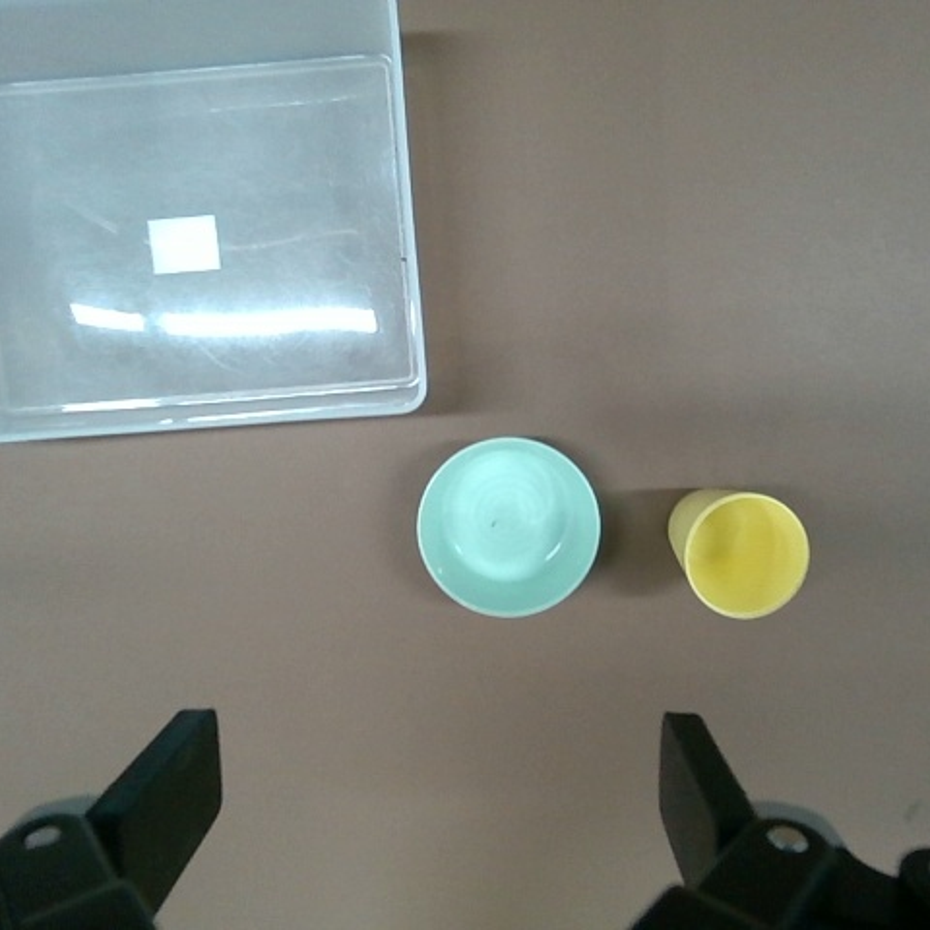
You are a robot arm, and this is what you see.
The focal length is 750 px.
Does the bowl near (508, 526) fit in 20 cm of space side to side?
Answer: Yes.
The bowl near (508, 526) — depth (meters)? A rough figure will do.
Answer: 0.54 m.
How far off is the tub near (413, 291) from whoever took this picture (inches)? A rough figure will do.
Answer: 17 in.
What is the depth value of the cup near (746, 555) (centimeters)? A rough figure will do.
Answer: 51 cm.
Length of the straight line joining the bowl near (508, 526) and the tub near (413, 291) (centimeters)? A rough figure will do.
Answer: 18 cm.
